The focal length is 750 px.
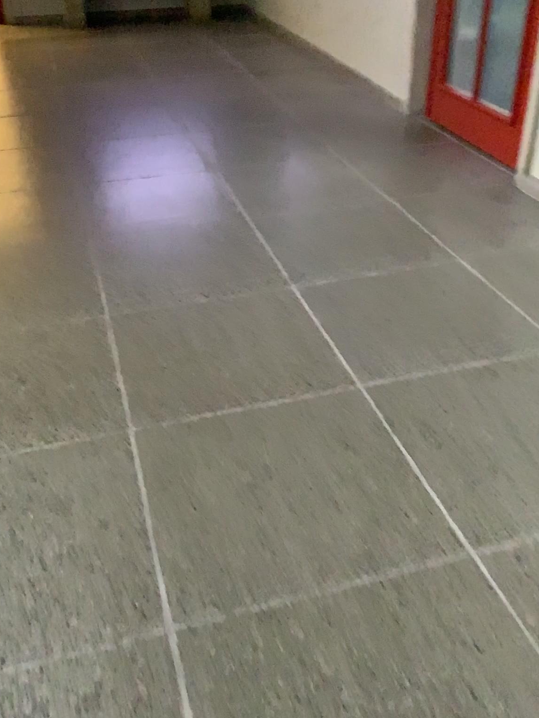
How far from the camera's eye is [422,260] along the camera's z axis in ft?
9.65

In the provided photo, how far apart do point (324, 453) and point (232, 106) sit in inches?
138

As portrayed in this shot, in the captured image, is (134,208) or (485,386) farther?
(134,208)

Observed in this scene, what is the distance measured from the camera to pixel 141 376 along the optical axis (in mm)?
2302

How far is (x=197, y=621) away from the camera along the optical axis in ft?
5.11

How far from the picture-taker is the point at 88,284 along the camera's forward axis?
2817 millimetres

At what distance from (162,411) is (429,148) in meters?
2.65

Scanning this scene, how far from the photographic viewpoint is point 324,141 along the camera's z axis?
4231mm

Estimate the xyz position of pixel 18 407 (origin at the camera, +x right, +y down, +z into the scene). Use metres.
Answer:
(-0.73, 0.14, 2.18)

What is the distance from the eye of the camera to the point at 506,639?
4.94ft

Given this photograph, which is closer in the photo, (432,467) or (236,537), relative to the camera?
(236,537)

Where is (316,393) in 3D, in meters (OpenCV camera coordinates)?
(0.14, 0.10, 2.22)

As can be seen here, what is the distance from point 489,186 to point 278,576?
2.55m

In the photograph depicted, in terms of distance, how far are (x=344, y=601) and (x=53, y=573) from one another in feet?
2.12

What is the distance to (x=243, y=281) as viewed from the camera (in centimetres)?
282

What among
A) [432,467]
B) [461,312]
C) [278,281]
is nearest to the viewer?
[432,467]

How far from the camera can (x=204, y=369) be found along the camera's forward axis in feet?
7.63

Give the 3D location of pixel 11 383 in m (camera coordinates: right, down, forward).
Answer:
(-0.79, 0.07, 2.29)

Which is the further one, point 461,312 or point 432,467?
point 461,312

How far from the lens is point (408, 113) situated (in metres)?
4.57

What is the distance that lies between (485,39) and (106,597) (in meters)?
3.33

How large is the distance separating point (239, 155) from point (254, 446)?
244cm

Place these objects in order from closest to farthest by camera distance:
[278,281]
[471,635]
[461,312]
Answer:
1. [471,635]
2. [461,312]
3. [278,281]
